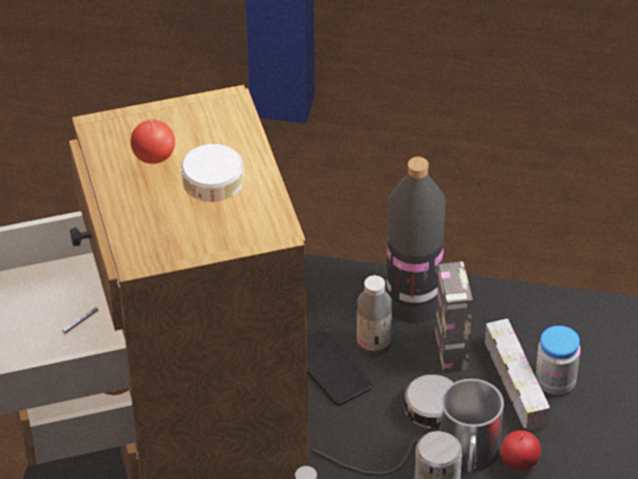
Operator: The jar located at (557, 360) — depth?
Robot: 3.29 m
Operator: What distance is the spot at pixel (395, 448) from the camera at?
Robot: 3.28 m
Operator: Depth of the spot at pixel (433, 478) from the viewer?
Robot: 3.13 m
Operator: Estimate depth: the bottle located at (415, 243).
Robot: 3.33 m
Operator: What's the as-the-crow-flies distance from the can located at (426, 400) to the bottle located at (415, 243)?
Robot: 0.24 m
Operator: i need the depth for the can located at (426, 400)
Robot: 3.30 m
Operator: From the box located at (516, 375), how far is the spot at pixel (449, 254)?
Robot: 1.42 m
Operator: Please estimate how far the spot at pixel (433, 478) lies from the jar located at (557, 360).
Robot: 0.31 m
